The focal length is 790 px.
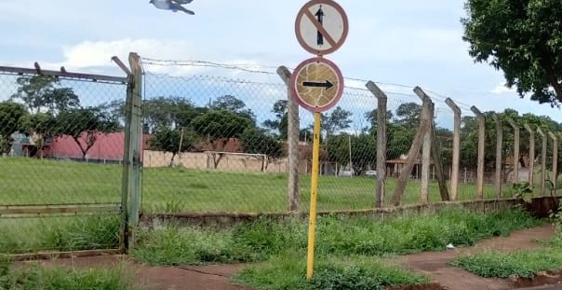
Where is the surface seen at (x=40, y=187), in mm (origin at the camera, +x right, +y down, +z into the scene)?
(-2574, 463, 8661)

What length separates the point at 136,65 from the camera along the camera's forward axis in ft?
29.4

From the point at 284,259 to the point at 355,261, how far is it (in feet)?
2.65

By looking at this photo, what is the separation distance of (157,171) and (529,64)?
875cm

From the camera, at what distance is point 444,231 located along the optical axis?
448 inches

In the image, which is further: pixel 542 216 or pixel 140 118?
pixel 542 216

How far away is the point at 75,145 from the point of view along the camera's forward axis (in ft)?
29.1

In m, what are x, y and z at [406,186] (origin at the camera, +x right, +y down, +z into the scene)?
(1.92, 0.64, 11.99)

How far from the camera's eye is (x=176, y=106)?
9.21 m

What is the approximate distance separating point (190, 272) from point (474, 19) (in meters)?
9.69

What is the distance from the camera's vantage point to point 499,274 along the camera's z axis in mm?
9050

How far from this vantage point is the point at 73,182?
8751 mm

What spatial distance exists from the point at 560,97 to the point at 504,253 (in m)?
7.14

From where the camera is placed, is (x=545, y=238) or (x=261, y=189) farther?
(x=545, y=238)

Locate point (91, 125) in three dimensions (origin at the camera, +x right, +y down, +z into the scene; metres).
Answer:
(-2.09, -0.21, 8.90)

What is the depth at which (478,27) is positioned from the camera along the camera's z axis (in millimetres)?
15263

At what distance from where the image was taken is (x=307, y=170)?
1053 centimetres

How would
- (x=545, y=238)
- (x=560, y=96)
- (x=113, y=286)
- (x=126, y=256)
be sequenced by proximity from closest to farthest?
(x=113, y=286)
(x=126, y=256)
(x=545, y=238)
(x=560, y=96)

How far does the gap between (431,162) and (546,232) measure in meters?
3.38

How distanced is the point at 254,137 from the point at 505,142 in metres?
7.99

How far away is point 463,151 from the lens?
1411cm

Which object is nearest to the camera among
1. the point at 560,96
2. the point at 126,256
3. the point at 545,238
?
the point at 126,256

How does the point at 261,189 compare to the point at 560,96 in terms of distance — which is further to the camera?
the point at 560,96
